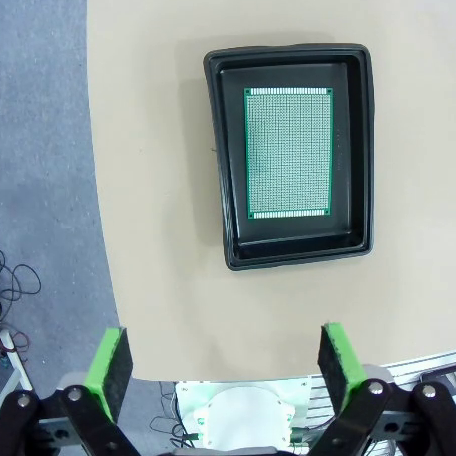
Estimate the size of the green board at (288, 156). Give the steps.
Physical size ≈ 11.8 cm
Endpoints: (288, 88), (288, 217)
Apparent size = 217 − 88 = 129 px
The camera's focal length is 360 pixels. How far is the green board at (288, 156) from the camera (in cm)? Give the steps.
Depth = focal length × physical size ÷ apparent size = 360 × 11.8 ÷ 129 = 32.9 cm
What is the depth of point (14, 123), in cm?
110.6
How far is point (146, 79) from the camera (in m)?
0.294
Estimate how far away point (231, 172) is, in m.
0.317
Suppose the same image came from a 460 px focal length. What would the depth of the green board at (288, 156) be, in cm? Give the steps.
Depth = focal length × physical size ÷ apparent size = 460 × 11.8 ÷ 129 = 42.1 cm
